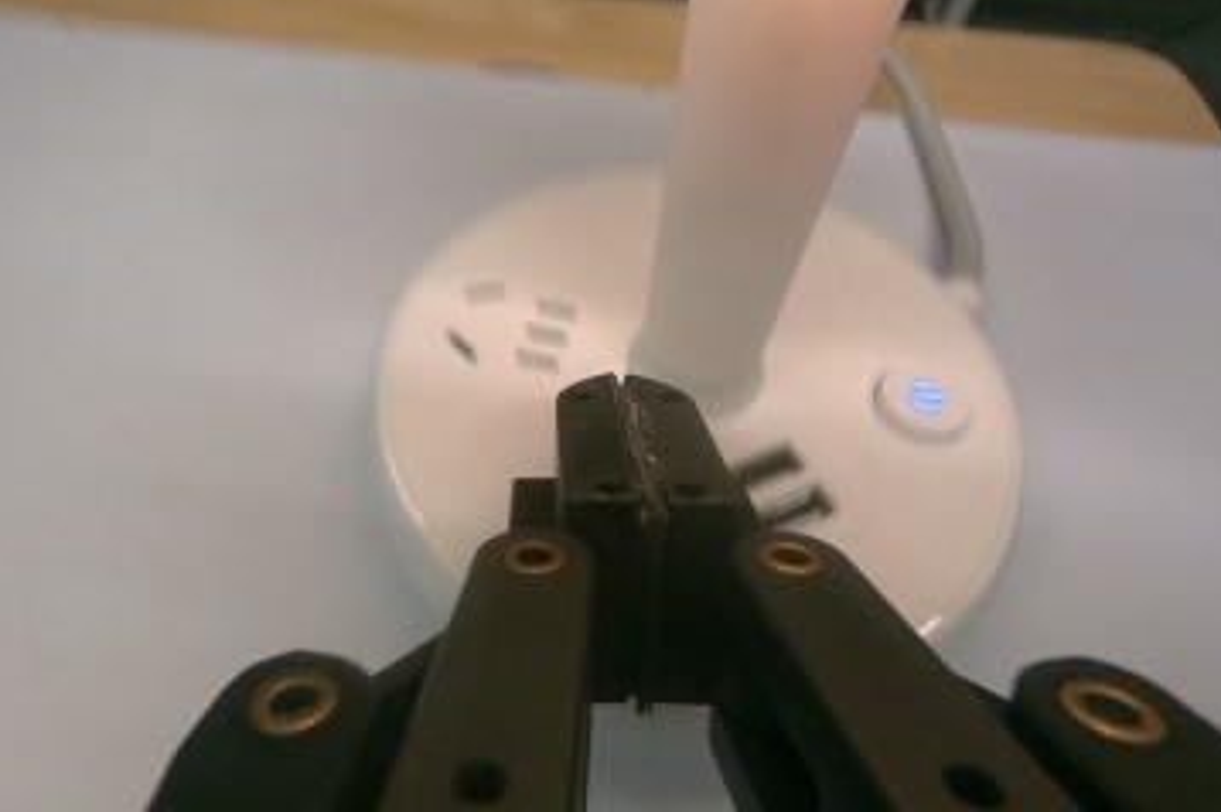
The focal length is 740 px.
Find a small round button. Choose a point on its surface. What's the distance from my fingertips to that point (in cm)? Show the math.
Where the fingertips would meet: pixel (603, 445), depth ≈ 11.2 cm
Small round button: pixel (925, 411), depth ≈ 12.8 cm
Forward = object depth - fingertip depth = 12.8 - 11.2 = 1.6 cm
Right of the fingertips ≈ 5.7 cm
Down from the fingertips ≈ -0.5 cm
Distance = sqrt(forward^2 + right^2 + down^2) = sqrt(1.6^2 + 5.7^2 + (-0.5)^2) = 5.9 cm
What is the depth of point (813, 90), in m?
0.080
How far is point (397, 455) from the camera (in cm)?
12.5
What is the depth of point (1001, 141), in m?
0.225
